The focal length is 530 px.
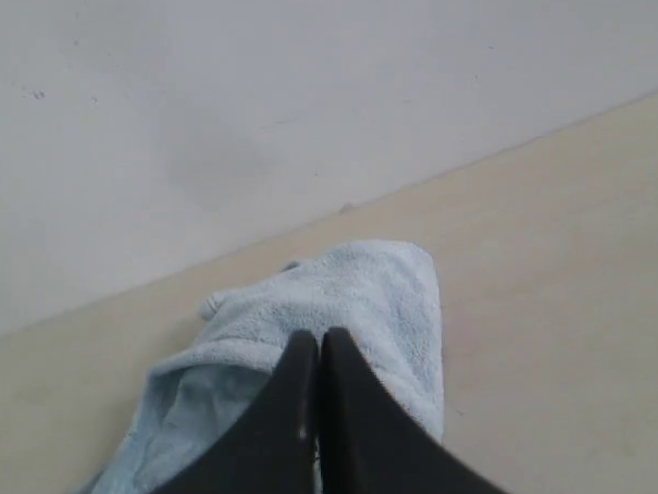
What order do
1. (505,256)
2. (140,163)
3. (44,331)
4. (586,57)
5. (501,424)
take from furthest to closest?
(44,331)
(140,163)
(586,57)
(505,256)
(501,424)

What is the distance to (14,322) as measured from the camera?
97.1 centimetres

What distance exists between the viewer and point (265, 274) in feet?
2.255

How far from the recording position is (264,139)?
682mm

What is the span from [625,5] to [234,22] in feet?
1.344

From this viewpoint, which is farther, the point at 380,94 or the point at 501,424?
the point at 380,94

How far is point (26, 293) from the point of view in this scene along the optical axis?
3.016 ft

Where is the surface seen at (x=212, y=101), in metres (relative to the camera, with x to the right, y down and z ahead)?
(-0.145, -0.181, 0.660)

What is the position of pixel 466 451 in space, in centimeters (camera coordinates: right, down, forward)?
(8.8, 13.1, 35.5)

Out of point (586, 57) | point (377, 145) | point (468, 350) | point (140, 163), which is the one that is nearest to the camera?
point (468, 350)

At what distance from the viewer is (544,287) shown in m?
0.435

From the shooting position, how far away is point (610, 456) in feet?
1.015

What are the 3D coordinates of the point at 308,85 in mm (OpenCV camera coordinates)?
(-25, -192, 631)

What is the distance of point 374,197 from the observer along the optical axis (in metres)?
0.710

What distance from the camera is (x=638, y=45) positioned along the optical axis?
1.829ft

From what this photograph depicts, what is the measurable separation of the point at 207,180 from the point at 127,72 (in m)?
0.166

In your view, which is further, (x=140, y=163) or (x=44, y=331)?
(x=44, y=331)

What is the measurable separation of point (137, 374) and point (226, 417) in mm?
224

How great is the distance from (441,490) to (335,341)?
4.8 cm

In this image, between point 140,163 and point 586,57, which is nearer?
point 586,57

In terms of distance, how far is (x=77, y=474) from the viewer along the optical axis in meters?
0.536

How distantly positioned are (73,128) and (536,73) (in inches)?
22.95

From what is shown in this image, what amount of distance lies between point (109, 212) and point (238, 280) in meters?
0.236
